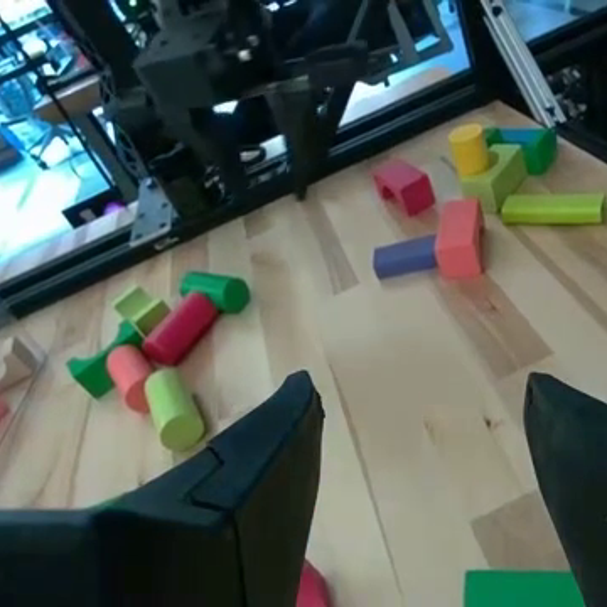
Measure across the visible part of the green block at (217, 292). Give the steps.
Actual size ≈ 6.3 cm
Endpoints: (180, 287), (248, 297)
Size in the image = √((248 − 180)² + (297 − 287)²) = 69 px
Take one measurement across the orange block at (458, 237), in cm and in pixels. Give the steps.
Actual size ≈ 3.1 cm
Endpoints: (437, 236), (479, 238)
Size in the image = √((479 − 437)² + (238 − 236)²) = 42 px
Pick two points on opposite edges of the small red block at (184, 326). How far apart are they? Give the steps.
Actual size ≈ 6.7 cm
Endpoints: (153, 359), (210, 300)
Size in the image = √((210 − 153)² + (359 − 300)²) = 82 px
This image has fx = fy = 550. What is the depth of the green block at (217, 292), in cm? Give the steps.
Depth = focal length × actual size / size in the image = 550 × 6.3 / 69 = 50.2 cm
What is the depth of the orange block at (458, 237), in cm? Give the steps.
Depth = focal length × actual size / size in the image = 550 × 3.1 / 42 = 40.6 cm
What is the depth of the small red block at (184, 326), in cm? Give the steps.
Depth = focal length × actual size / size in the image = 550 × 6.7 / 82 = 44.9 cm
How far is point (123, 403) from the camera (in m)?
0.434
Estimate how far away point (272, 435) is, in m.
0.078
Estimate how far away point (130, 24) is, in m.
0.505
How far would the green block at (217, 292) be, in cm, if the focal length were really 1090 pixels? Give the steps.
Depth = focal length × actual size / size in the image = 1090 × 6.3 / 69 = 99.5 cm
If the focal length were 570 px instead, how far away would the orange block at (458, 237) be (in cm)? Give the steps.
Depth = focal length × actual size / size in the image = 570 × 3.1 / 42 = 42.1 cm
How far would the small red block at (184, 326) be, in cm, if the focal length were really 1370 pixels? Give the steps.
Depth = focal length × actual size / size in the image = 1370 × 6.7 / 82 = 111.9 cm
